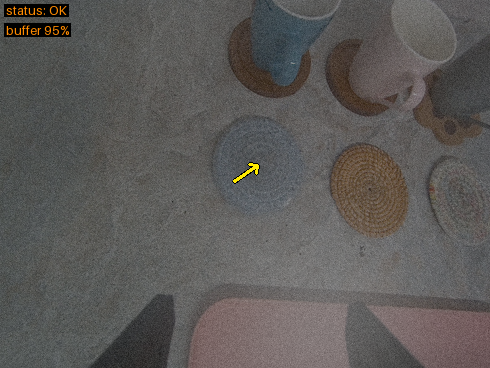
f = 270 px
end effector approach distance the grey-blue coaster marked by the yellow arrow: 20.8 cm.
